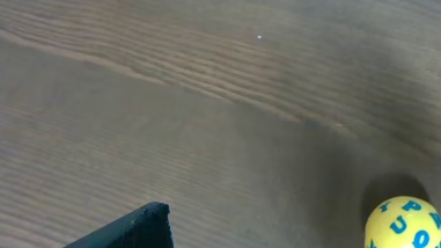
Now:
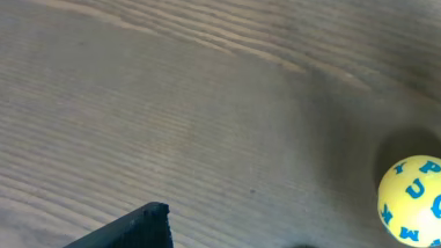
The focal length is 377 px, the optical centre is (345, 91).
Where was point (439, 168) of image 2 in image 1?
[419, 207]
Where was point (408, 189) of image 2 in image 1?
[391, 225]
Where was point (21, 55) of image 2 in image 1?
[36, 100]
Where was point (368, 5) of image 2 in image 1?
[356, 63]
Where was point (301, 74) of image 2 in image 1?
[295, 123]
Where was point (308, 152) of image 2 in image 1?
[301, 194]
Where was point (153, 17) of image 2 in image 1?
[161, 69]
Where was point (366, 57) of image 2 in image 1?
[354, 109]
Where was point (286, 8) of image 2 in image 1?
[283, 64]
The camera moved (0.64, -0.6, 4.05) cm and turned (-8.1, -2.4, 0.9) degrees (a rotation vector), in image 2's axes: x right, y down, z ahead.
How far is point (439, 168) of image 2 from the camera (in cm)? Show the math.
Match in image 1: (419, 207)
Lens distortion: small
Without the rotation = (419, 207) rotated by (8.1, 2.4, -0.9) degrees = (434, 150)
Shift in y = 150 - 168 = -18 px
Pixels from centre = 150 - 91 = 59 px
Depth = (focal length × move down - pixels from centre × move ahead) / shift = (377 × (-0.6) - 59 × 4.05) / (-18) = (-226.2 - 238.95) / (-18) = -465.15 / (-18) = 25.8 cm
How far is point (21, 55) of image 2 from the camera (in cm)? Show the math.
Match in image 1: (36, 100)
Lens distortion: too large to triangulate
Estimated depth ≈ 36.4 cm
